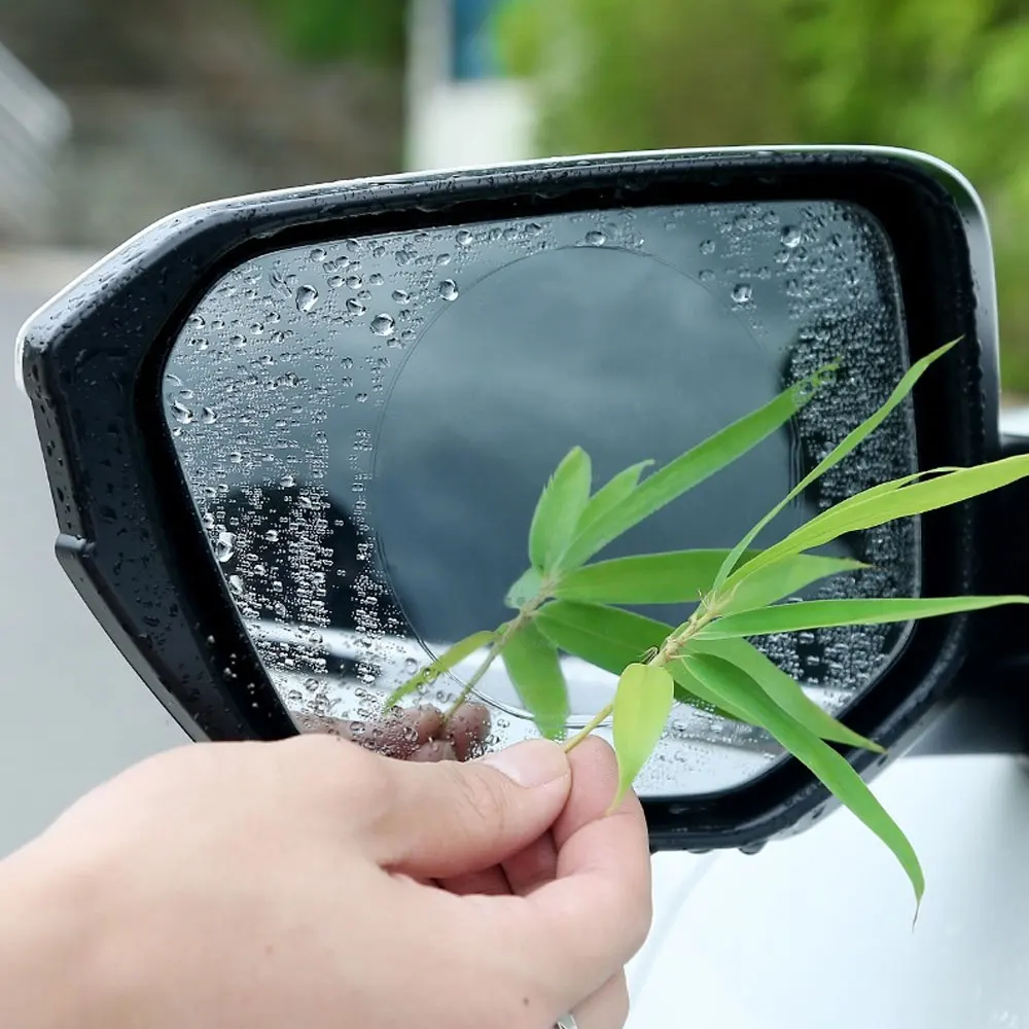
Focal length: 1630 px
Prompt: Quick one: the mirror glass nearer the lens than the plant stem at [658, 660]? Write 1 for yes and 0 for no.
Response: 0

Prompt: The point at [959, 429]: how much farther than the black mirror housing at [208, 241]? Roughly is fine.
Response: 9 centimeters, approximately.

Prompt: Measure how far the plant stem at [658, 660] and the point at [613, 213] are from each other. Roughly is fine.
Response: Roughly 12 centimeters.

Prompt: camera to the point at [613, 213] distance pls
Roughly is fine.
Response: Approximately 40 centimeters.

Prompt: camera to the point at [307, 759] distance pls
Roughly is fine.
Response: That's 30 centimeters.

